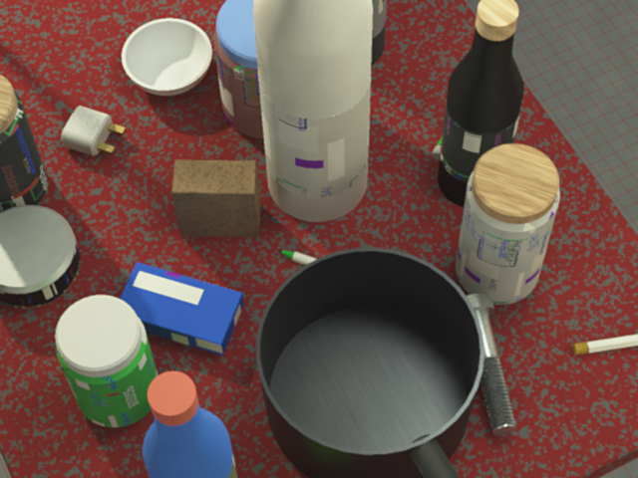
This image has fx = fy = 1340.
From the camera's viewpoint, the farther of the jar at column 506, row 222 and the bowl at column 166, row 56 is the bowl.
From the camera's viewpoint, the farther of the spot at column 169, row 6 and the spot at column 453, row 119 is the spot at column 169, row 6.
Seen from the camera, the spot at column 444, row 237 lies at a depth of 115.5 cm.
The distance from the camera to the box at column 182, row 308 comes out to 110.1 cm.
